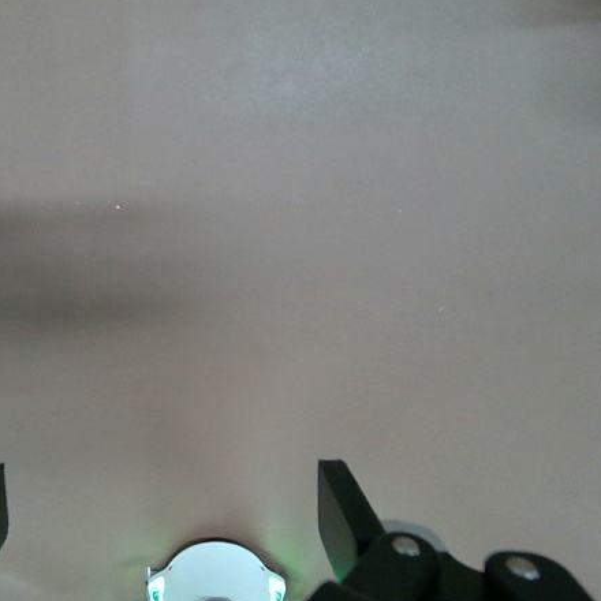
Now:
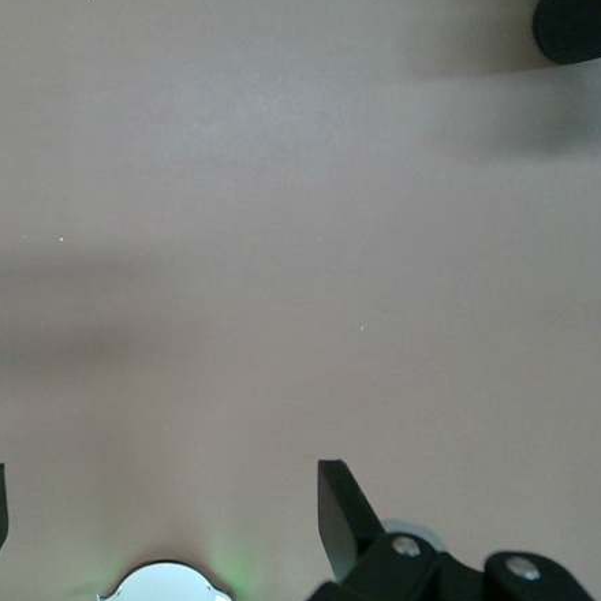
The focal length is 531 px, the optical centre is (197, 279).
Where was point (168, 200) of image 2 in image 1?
[234, 165]
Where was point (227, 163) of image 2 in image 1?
[300, 124]
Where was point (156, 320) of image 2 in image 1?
[216, 294]
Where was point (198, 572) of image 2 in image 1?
[251, 552]
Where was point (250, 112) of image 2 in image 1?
[329, 67]
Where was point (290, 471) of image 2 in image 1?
[351, 456]
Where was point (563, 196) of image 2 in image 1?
out of view
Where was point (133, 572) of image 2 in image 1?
[185, 549]
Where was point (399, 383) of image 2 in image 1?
[477, 368]
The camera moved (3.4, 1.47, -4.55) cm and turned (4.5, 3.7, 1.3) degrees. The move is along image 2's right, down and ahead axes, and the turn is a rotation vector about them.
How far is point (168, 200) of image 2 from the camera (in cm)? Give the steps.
Match in image 1: (234, 165)
Lens distortion: small
With the camera's turn undone = (234, 165) rotated by (-4.5, -3.7, -1.3) degrees = (197, 208)
Shift in x = 197 - 168 = 29 px
Pixels from centre = 197 - 197 = 0 px
Depth = (focal length * move right - pixels from centre * move ahead) / shift = (531 * 3.4 - 0 * (-4.55)) / 29 = (1805.4 - 0) / 29 = 1805.4 / 29 = 62.3 cm
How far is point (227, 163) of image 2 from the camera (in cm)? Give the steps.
Match in image 1: (300, 124)
Lens distortion: small
With the camera's turn undone = (300, 124) rotated by (-4.5, -3.7, -1.3) degrees = (260, 168)
Shift in x = 260 - 227 = 33 px
Pixels from centre = 260 - 197 = 63 px
Depth = (focal length * move right - pixels from centre * move ahead) / shift = (531 * 3.4 - 63 * (-4.55)) / 33 = (1805.4 - (-286.65)) / 33 = 2092.05 / 33 = 63.4 cm
